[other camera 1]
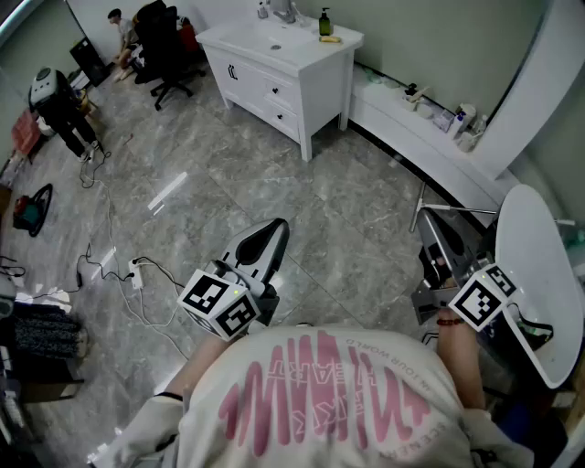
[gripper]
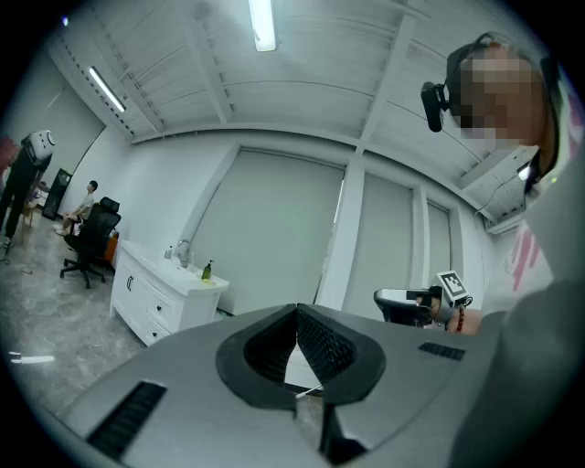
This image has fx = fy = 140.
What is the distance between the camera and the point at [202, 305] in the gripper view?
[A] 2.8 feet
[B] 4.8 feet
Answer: [A] 2.8 feet
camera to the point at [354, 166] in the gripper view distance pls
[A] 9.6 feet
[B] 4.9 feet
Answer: [B] 4.9 feet
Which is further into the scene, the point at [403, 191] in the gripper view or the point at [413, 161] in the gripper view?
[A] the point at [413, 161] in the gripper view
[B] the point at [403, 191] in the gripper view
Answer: [B] the point at [403, 191] in the gripper view
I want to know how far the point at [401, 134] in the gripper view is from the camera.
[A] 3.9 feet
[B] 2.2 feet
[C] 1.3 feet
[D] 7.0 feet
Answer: [A] 3.9 feet
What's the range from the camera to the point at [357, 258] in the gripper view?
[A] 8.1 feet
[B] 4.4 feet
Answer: [B] 4.4 feet
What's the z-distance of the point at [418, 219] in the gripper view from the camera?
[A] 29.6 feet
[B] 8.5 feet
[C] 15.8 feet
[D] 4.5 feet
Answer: [D] 4.5 feet
